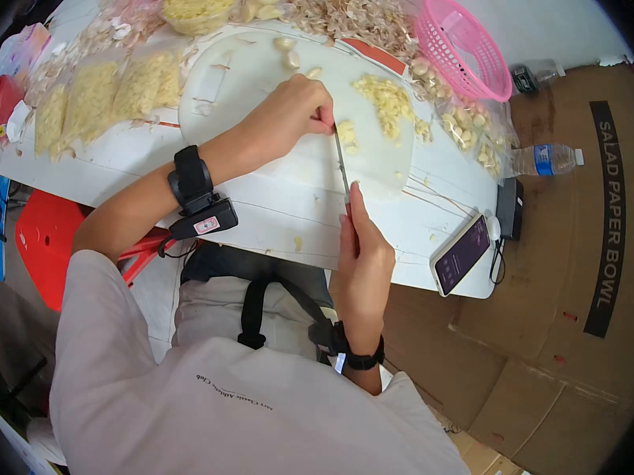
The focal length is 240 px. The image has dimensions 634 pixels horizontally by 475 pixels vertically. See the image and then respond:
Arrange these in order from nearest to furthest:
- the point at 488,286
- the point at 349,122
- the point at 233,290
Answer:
the point at 349,122 < the point at 233,290 < the point at 488,286

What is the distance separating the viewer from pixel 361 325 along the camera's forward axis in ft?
0.792

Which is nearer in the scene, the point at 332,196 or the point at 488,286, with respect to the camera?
the point at 332,196

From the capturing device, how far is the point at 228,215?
0.759ft

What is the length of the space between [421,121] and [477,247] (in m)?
0.250

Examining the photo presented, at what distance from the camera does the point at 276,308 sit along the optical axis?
374 millimetres

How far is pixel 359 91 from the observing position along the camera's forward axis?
293 mm

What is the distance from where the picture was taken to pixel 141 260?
65.0 centimetres

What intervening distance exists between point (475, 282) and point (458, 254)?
0.466ft

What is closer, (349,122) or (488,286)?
(349,122)

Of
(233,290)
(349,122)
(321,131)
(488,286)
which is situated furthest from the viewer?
(488,286)

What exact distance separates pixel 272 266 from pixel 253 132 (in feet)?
0.955

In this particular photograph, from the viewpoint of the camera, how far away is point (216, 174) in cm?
19.5

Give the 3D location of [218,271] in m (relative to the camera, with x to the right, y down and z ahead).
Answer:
(-0.166, 0.057, 0.384)

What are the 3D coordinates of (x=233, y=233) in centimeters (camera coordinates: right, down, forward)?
(-9.3, -0.5, 26.2)

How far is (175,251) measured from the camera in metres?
0.858

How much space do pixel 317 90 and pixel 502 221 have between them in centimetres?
44.9

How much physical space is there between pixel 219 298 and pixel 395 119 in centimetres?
38.1

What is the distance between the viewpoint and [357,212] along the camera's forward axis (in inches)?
9.63

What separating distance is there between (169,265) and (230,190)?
80.7cm

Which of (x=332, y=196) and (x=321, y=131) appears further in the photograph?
(x=332, y=196)

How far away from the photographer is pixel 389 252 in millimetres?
233

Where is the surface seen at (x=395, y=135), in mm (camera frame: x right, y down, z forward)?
(112, -144, 311)
